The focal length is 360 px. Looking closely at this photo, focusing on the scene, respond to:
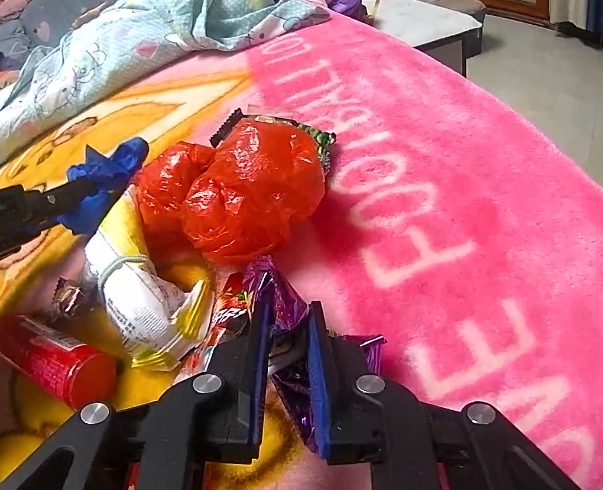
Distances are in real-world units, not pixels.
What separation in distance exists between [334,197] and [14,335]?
201mm

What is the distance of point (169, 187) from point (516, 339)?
0.574ft

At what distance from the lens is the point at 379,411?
0.236ft

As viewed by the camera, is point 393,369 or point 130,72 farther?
point 130,72

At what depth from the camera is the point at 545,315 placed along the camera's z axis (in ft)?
0.414

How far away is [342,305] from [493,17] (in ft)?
7.342

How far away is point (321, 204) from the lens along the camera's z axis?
197 mm

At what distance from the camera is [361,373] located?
8.7cm

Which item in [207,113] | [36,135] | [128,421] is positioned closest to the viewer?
[128,421]

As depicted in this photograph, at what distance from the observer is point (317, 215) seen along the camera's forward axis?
19.3 cm

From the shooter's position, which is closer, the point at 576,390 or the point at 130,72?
the point at 576,390

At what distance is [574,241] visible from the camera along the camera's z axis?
141 millimetres

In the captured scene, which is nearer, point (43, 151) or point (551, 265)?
point (551, 265)

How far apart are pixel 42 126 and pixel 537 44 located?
196.6 cm

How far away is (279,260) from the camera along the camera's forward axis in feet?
0.590

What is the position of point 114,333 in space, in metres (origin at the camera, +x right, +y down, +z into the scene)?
(-0.100, 0.049, 0.173)

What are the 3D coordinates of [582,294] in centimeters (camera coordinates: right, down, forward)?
(12.6, 2.4, 12.5)

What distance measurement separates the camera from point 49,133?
0.417 metres

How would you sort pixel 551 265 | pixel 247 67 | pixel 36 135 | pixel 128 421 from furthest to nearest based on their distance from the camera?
1. pixel 36 135
2. pixel 247 67
3. pixel 551 265
4. pixel 128 421

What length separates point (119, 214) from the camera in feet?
0.587

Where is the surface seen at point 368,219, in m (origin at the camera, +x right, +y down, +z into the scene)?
(0.034, -0.013, 0.183)

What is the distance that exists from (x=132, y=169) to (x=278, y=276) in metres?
0.149

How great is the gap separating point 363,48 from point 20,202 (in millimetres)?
314
